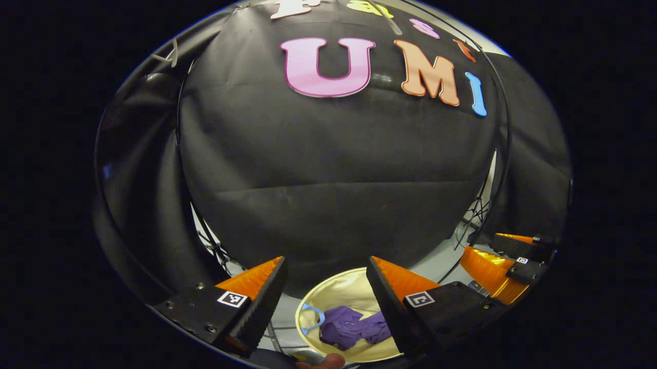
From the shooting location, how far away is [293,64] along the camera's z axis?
0.365m

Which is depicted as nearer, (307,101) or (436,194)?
(307,101)

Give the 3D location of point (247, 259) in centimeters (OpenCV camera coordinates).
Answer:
(-32.7, 33.3, 54.4)

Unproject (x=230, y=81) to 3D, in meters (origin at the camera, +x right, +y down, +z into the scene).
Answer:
(-0.295, -0.359, 0.326)

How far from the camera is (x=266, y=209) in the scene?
472mm

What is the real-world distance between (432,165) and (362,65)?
0.476 meters

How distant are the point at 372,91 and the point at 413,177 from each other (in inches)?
14.16

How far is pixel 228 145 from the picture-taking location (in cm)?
39.0

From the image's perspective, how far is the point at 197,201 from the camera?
1.375ft

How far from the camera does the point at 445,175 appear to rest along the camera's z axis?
551 mm

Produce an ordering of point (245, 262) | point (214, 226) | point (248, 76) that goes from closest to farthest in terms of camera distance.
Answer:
point (248, 76), point (214, 226), point (245, 262)

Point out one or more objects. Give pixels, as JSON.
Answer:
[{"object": "round cream laundry hamper", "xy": [336, 294]}, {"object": "crumpled purple garment", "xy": [353, 328]}]

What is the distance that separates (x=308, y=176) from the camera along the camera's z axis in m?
0.478

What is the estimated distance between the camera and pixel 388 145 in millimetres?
487

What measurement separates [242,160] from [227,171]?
0.062m

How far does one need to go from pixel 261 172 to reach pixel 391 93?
0.501m

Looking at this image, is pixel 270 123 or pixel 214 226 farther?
pixel 214 226

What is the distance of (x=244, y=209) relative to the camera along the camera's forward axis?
45.4 cm
